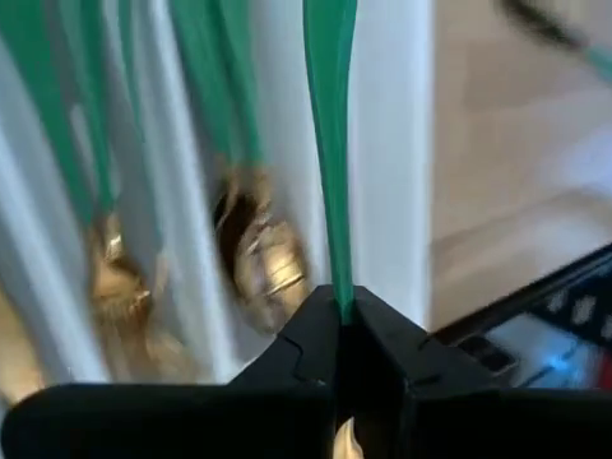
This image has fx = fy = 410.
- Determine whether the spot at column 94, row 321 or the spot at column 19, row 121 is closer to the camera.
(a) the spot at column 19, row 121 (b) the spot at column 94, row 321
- (a)
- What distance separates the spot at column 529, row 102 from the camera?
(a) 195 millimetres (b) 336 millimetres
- (b)
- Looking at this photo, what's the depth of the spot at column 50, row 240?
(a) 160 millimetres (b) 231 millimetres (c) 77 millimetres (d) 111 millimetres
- (a)
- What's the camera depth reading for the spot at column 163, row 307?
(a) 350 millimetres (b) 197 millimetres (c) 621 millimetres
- (b)
